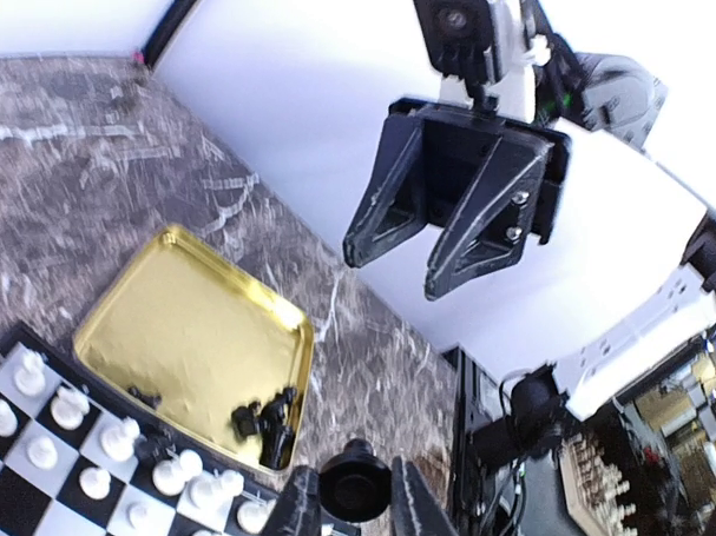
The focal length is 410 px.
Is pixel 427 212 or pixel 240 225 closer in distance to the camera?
pixel 427 212

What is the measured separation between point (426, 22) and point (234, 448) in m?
0.281

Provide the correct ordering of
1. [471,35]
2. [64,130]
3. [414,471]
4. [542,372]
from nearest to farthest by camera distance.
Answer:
[414,471]
[471,35]
[64,130]
[542,372]

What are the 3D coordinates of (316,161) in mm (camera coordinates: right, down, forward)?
(-62, -161, 597)

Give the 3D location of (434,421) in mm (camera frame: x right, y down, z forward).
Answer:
(94, 186, 463)

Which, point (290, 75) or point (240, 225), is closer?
point (240, 225)

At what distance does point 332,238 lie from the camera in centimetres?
63.9

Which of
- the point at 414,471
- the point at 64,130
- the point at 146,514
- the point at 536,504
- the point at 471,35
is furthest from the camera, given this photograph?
the point at 536,504

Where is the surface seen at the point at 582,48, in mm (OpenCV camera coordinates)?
(311, -300, 443)

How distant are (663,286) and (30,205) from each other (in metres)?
0.599

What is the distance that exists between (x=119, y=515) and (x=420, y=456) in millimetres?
317

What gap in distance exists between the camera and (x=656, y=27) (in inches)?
15.60

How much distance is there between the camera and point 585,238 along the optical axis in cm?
55.1

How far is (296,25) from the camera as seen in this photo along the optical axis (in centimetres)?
52.4

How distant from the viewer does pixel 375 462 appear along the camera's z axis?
92 millimetres

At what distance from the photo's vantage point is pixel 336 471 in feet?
0.298

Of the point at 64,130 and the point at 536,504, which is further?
the point at 536,504

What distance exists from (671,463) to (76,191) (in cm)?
437.2

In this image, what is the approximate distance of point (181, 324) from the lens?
0.969ft

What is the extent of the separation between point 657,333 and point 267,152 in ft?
1.902

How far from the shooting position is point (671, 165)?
0.241m

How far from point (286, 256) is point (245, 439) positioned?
242mm

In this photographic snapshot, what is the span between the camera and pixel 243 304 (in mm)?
363
